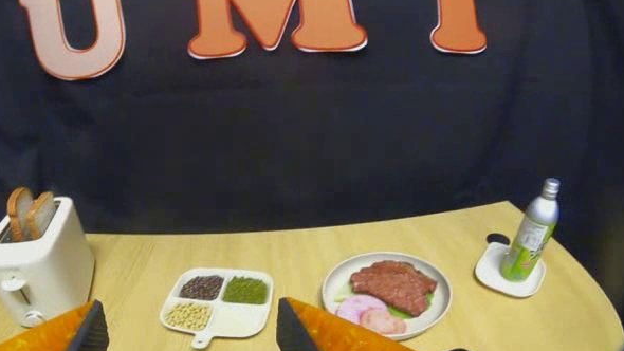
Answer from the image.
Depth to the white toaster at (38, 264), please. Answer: About 12.7 in from the camera.
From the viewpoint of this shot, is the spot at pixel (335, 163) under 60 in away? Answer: Yes.
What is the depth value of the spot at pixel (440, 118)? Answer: The camera is 29.1 in from the spot at pixel (440, 118).
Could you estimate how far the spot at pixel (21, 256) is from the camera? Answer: It's roughly 12.2 in from the lens.
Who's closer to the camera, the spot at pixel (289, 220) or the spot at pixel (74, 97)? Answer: The spot at pixel (74, 97).
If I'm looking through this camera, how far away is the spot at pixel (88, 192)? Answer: I'd estimate 28.4 in.
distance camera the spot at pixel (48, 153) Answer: Approximately 26.0 in.
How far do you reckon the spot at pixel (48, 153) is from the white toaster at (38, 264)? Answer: Around 19.4 in.
